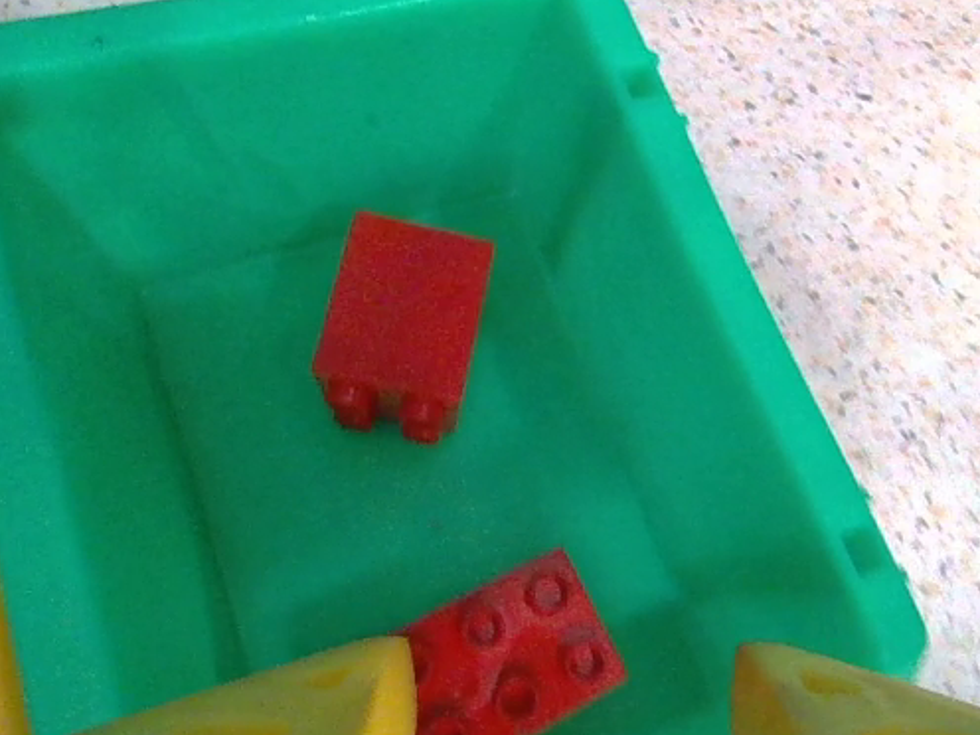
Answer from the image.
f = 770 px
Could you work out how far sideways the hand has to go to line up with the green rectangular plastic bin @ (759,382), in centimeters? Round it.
3 centimeters right
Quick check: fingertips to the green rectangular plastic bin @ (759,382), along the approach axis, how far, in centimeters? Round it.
5 centimeters
